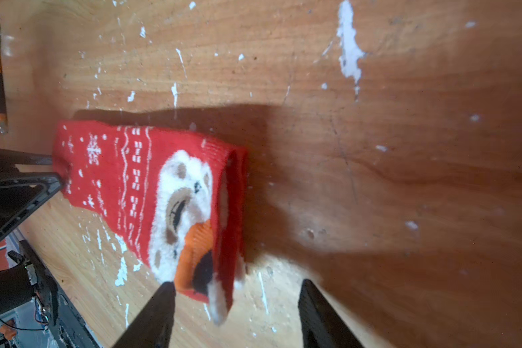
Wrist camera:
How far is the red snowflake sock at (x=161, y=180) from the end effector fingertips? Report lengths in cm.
approx. 7.3 centimeters
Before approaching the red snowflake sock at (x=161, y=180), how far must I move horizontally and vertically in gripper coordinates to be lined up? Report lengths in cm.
4.6 centimeters left and 2.1 centimeters up
